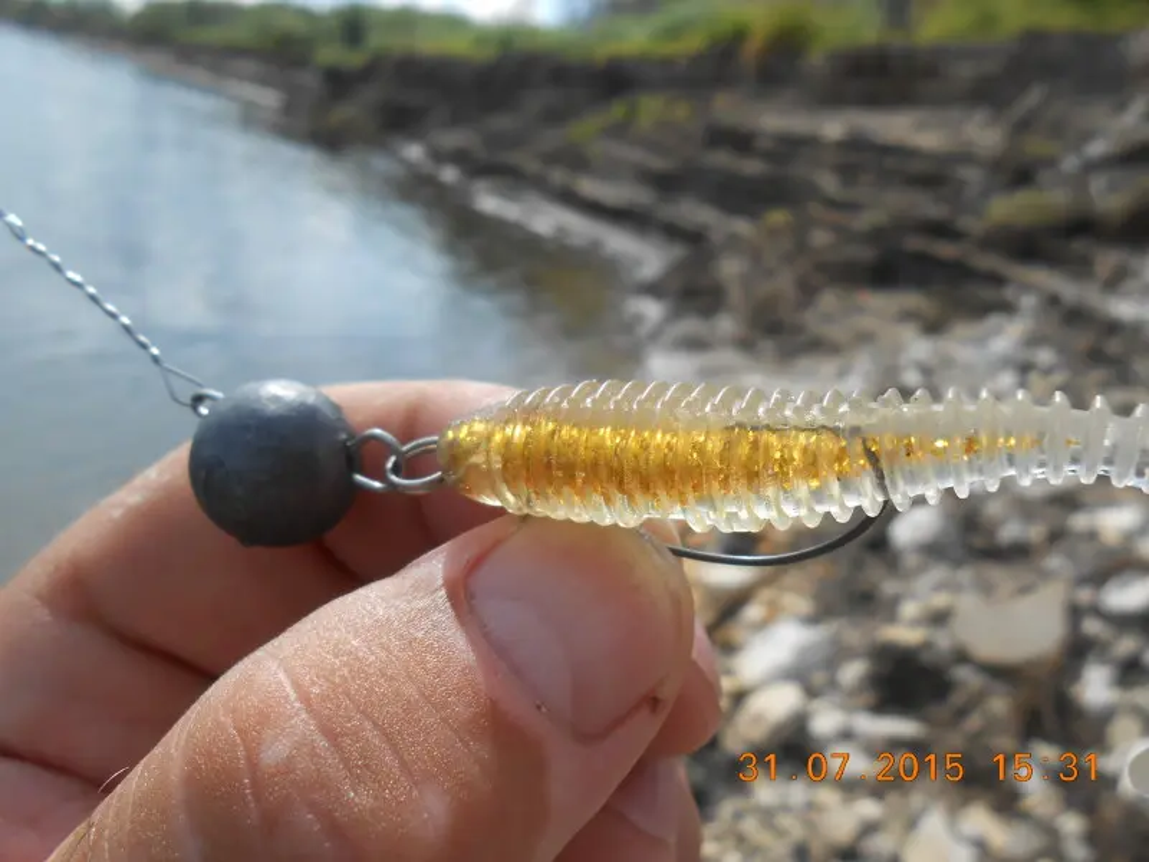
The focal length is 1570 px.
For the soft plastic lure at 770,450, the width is 11 millimeters.
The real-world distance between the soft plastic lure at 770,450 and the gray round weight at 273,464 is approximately 46 millimeters.
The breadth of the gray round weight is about 15 millimeters.
